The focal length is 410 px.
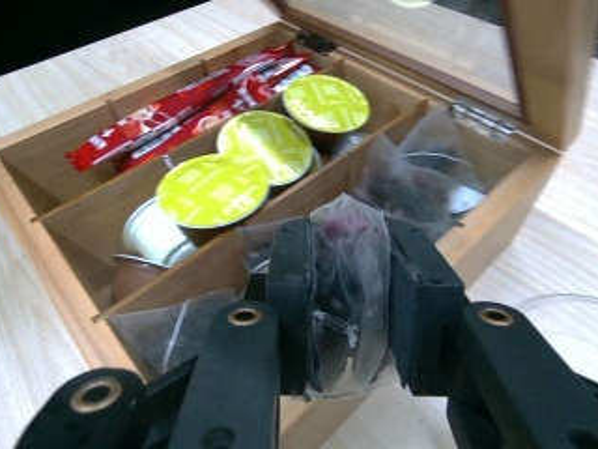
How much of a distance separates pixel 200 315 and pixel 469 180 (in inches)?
6.07

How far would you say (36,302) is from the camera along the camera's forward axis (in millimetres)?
250

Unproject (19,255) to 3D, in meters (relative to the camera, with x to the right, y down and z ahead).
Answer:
(-0.186, 0.021, 0.274)

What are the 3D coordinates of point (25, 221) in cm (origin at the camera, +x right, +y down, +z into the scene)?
(-12.8, -0.1, 19.2)

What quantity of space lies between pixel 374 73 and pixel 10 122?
329 millimetres

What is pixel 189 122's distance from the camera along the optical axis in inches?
9.46

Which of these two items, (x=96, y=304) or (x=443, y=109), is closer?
(x=96, y=304)

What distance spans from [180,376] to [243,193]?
12.9 cm

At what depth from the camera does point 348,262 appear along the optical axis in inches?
3.35

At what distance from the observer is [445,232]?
0.183 m

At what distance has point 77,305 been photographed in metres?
0.162

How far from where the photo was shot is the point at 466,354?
0.213 ft

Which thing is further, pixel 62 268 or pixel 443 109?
pixel 443 109

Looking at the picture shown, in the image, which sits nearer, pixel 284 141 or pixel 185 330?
pixel 185 330

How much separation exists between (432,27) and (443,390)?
0.613 ft

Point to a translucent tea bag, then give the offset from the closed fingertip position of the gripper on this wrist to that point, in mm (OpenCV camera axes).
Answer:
[344, 272], offset (-2, 4, -27)

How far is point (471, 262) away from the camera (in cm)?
19.8

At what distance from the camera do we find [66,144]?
24.9 centimetres
